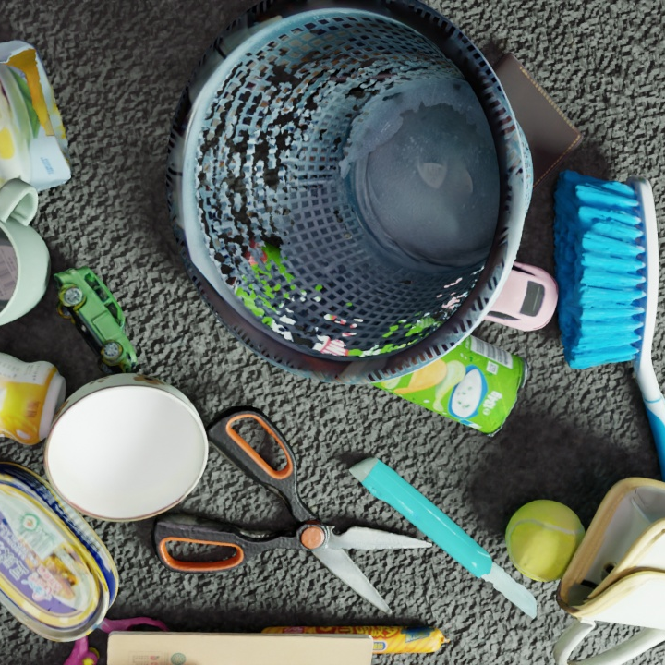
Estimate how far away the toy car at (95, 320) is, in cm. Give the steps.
Edges: (58, 272), (135, 371)
Actual size parallel to the image plane ≈ 9.4 cm
Size in the image = √((135 − 58)² + (371 − 272)²) = 125 px
Focal length ≈ 850 px
Depth = focal length × actual size ÷ size in the image = 850 × 9.4 ÷ 125 = 63.9 cm
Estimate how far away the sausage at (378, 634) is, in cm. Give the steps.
Edges: (261, 632), (442, 632)
Actual size parallel to the image plane ≈ 15.0 cm
Size in the image = 442 − 261 = 181 px
Depth = focal length × actual size ÷ size in the image = 850 × 15.0 ÷ 181 = 70.4 cm
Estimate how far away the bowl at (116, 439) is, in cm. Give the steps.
Edges: (44, 448), (208, 447)
Actual size parallel to the image plane ≈ 12.2 cm
Size in the image = √((208 − 44)² + (448 − 447)²) = 164 px
Depth = focal length × actual size ÷ size in the image = 850 × 12.2 ÷ 164 = 63.2 cm
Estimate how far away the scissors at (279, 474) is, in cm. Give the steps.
Edges: (218, 416), (430, 546)
Actual size parallel to the image plane ≈ 20.2 cm
Size in the image = √((430 − 218)² + (546 − 416)²) = 249 px
Depth = focal length × actual size ÷ size in the image = 850 × 20.2 ÷ 249 = 69.0 cm
